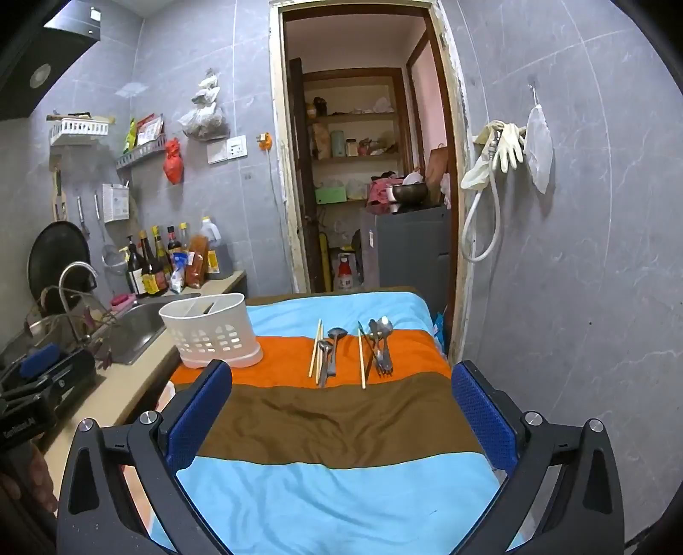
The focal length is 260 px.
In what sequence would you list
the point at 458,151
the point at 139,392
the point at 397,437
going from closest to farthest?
the point at 397,437 < the point at 139,392 < the point at 458,151

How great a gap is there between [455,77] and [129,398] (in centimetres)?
145.0

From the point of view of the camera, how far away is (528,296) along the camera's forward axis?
0.758 metres

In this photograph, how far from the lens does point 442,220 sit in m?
1.358

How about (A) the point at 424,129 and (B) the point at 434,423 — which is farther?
(A) the point at 424,129

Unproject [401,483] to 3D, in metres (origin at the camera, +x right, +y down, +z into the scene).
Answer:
(0.069, 0.218, 0.223)

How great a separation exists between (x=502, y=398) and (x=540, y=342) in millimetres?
887

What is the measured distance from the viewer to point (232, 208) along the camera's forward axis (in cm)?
96.5

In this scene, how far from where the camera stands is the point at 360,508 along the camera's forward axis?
0.198 metres

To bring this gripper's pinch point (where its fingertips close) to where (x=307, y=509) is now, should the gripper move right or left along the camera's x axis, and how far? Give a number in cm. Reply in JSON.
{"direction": "left", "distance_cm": 3.5}

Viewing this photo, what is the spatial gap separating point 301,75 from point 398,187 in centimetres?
112.0

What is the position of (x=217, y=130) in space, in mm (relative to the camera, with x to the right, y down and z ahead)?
(-461, -587, 797)

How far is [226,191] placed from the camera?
93.8 cm

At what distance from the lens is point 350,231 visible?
7.245ft

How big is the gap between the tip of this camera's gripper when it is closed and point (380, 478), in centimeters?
21.2

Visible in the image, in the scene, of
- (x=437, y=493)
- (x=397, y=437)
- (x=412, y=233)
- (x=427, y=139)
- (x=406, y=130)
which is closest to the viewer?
(x=437, y=493)

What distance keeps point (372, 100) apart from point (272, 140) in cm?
160.6

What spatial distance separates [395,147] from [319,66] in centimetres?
102.5

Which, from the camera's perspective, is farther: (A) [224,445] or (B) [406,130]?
(B) [406,130]

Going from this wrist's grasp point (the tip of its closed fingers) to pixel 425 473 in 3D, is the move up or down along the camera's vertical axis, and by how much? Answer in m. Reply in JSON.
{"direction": "down", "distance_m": 0.177}

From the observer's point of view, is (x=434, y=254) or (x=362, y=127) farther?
(x=362, y=127)

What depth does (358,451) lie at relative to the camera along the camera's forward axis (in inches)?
10.79

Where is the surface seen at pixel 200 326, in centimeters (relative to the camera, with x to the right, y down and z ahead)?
(-24.3, 7.3, 41.2)

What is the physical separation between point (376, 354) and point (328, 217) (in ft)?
6.208

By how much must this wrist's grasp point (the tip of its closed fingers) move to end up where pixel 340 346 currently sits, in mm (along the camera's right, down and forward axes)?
(3, 84, 380)

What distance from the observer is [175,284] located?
0.875 m

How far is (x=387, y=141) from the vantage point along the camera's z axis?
2045mm
